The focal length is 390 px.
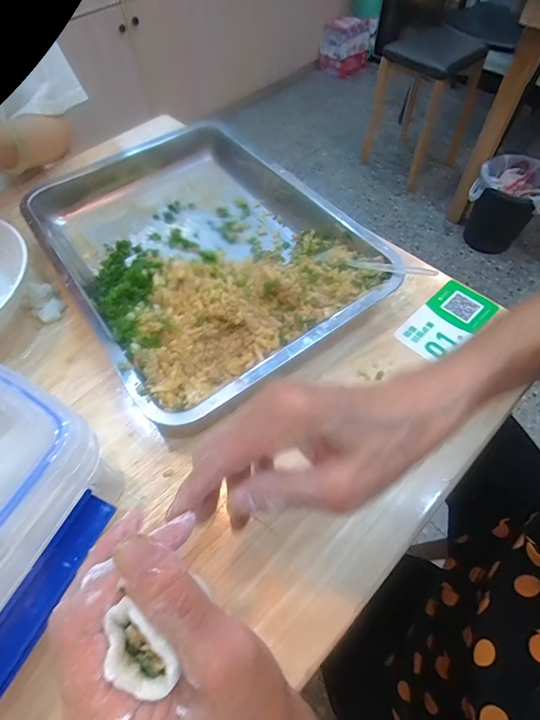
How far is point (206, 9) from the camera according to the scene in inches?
63.42

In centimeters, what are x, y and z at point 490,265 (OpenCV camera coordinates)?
(81.7, -35.0, 143.5)

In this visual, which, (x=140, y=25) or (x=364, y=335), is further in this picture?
(x=140, y=25)

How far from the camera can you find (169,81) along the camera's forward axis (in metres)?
1.70

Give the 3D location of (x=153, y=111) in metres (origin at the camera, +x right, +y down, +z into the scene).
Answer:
(-0.505, -1.071, 1.670)

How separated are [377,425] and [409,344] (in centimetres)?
22.0

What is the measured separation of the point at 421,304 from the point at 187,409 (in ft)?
0.90

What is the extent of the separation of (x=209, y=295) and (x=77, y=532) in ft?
0.74

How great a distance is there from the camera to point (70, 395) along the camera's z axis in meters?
0.38

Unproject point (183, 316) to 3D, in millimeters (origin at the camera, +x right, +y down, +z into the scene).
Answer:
(-84, -42, 374)

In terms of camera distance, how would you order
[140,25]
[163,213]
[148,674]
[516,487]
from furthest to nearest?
[140,25], [516,487], [163,213], [148,674]

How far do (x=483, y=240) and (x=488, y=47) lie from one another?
34.67 inches

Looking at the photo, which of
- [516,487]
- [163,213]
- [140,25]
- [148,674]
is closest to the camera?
[148,674]

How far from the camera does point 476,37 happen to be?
1664 millimetres

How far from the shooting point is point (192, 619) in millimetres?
146

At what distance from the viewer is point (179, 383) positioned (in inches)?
13.49

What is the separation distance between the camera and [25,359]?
1.346ft

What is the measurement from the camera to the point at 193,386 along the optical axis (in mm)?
352

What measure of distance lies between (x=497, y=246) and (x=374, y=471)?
158.5 cm

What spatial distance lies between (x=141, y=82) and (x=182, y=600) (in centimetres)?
197.0

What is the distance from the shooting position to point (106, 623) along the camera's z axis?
0.491ft

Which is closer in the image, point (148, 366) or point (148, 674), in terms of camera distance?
point (148, 674)

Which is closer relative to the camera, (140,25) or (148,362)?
(148,362)
